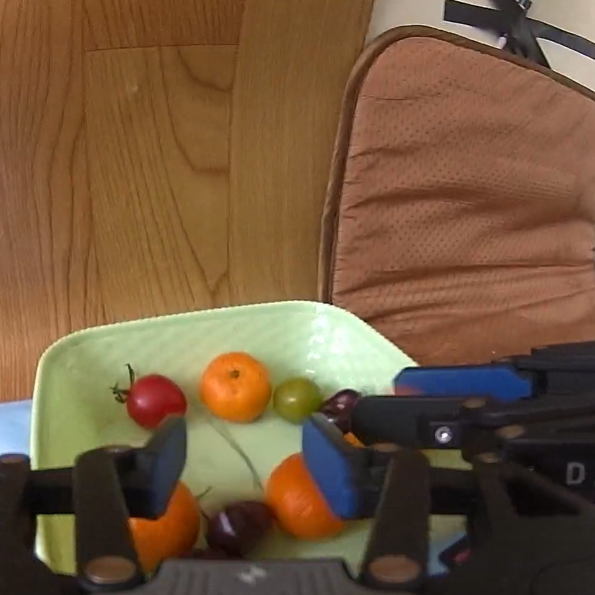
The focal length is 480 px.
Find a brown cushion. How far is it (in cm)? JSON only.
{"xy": [466, 194], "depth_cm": 35.0}
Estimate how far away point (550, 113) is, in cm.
34.4
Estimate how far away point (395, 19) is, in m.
0.280
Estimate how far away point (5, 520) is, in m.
0.067
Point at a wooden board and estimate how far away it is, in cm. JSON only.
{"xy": [15, 129], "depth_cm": 23.2}
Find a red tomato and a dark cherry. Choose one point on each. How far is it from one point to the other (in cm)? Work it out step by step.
Red tomato: pixel (155, 400), depth: about 24.2 cm
Dark cherry: pixel (238, 523), depth: about 17.2 cm
Gap across the image: about 5.7 cm
Depth gap = 24.2 - 17.2 = 7.0 cm
Total distance = sqrt(gap across the image^2 + depth gap^2) = sqrt(5.7^2 + 7.0^2) = 9.0 cm
